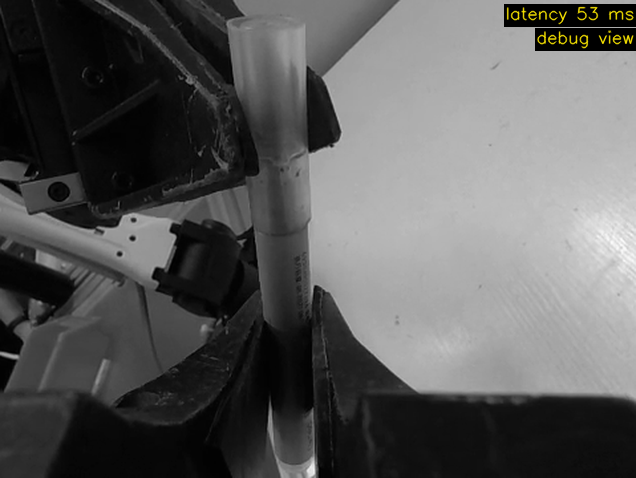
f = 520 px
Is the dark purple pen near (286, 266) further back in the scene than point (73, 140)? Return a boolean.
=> false
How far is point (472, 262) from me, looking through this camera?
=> 18.3 inches
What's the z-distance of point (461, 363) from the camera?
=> 17.0 inches
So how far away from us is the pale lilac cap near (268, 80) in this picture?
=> 3.4 inches
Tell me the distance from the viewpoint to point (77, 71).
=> 5.7 inches
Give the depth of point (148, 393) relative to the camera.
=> 3.0 inches
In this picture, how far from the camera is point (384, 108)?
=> 24.6 inches
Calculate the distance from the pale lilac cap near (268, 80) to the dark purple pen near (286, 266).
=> 1.7 inches
